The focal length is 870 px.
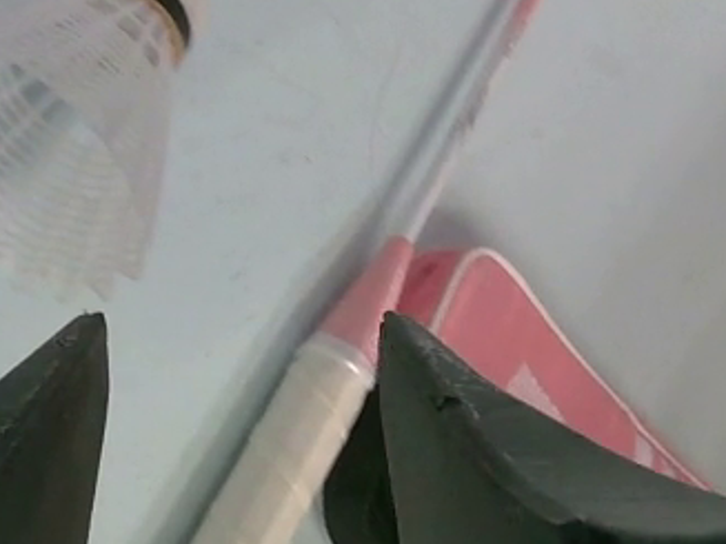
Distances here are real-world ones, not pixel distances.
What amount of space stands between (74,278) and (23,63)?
5.5cm

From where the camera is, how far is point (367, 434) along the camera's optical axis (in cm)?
28.9

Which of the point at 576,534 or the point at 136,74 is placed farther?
the point at 136,74

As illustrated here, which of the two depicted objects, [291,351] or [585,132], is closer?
[291,351]

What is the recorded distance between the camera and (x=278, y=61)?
0.248m

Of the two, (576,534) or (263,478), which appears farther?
(263,478)

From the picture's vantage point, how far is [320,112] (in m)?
0.266

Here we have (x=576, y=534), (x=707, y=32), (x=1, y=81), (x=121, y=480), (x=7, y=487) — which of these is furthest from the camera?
(x=707, y=32)

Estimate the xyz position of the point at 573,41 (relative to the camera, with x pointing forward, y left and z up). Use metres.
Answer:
(0.394, -0.092, 0.102)

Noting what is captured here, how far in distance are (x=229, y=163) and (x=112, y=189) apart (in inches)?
1.59

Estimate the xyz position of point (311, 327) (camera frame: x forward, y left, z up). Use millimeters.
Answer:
(278, 17, -18)

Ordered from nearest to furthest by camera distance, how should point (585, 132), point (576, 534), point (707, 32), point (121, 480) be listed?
point (576, 534)
point (121, 480)
point (585, 132)
point (707, 32)

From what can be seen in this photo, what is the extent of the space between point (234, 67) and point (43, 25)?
70mm

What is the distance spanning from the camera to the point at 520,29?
0.345 m

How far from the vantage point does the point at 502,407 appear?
108mm

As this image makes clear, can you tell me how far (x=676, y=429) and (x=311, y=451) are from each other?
0.402m

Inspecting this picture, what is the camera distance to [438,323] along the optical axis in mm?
299

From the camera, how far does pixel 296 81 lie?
256 mm

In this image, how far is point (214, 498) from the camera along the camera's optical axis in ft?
0.838

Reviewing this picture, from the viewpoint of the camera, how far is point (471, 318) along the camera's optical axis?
12.78 inches

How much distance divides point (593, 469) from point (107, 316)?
0.154 metres

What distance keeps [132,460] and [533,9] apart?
0.237 meters

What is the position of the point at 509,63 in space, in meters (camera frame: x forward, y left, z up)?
(0.346, -0.056, 0.082)
